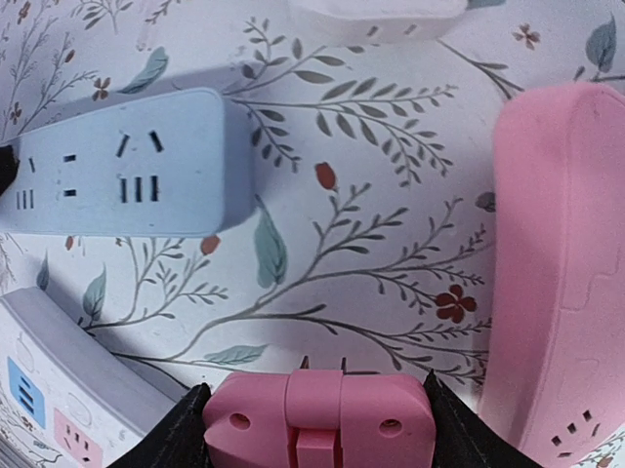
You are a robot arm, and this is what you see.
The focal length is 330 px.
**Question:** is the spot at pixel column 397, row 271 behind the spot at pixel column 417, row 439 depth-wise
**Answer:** Yes

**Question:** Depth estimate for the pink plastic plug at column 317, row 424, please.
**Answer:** 7.6 centimetres

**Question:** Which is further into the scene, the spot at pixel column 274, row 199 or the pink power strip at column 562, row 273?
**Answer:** The spot at pixel column 274, row 199

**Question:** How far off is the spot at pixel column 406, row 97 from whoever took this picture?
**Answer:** 10.2 centimetres

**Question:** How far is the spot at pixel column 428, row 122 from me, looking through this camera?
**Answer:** 10.1 centimetres

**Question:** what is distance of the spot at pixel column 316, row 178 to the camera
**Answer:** 11.0 centimetres

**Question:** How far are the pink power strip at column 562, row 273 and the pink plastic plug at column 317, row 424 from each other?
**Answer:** 6.9 centimetres

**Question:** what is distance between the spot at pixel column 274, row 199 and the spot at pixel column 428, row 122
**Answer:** 5.8 centimetres

